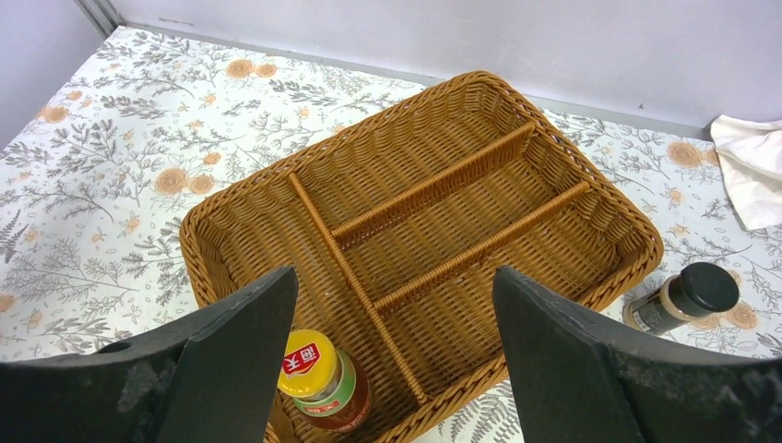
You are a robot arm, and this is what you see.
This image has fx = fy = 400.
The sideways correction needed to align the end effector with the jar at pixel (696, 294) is 23.5 centimeters to the right.
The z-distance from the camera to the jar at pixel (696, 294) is 30.6 centimeters.
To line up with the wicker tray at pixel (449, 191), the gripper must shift right.
